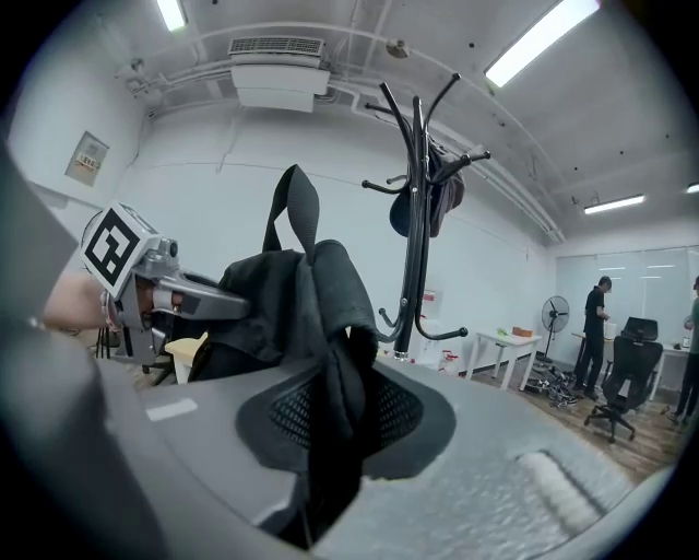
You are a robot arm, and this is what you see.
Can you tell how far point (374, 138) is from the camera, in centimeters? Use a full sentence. The distance between the lens and point (374, 138) is 158.3 centimeters.
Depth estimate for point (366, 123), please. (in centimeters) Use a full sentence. From the viewpoint of this photo, point (366, 123) is 156.0 centimeters away.
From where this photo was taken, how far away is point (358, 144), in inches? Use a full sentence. Point (358, 144) appears at a camera distance of 61.0 inches.
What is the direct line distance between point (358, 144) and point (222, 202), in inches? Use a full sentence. As the crow flies, point (358, 144) to point (222, 202) is 61.1 inches.
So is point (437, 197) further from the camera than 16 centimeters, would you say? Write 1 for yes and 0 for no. 1
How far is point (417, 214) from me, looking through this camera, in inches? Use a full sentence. In camera coordinates, point (417, 214) has a depth of 12.7 inches.
